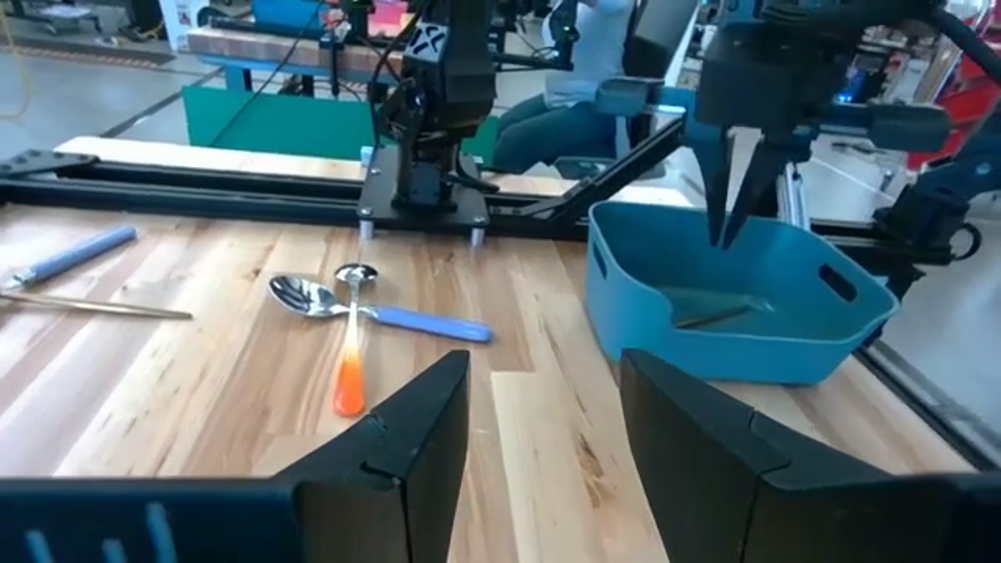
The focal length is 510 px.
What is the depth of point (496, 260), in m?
0.48
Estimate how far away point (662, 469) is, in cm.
8.5
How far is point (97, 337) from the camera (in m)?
0.33
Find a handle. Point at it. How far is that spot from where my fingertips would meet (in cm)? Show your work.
Where the fingertips would meet: pixel (550, 374), depth ≈ 11.0 cm
Handle: pixel (449, 327), depth ≈ 37.6 cm
Forward = object depth - fingertip depth = 37.6 - 11.0 = 26.6 cm
Right of the fingertips ≈ -5.0 cm
Down from the fingertips ≈ 1.2 cm
Distance = √(forward² + right² + down²) = √(26.6² + (-5.0)² + 1.2²) = 27.1 cm
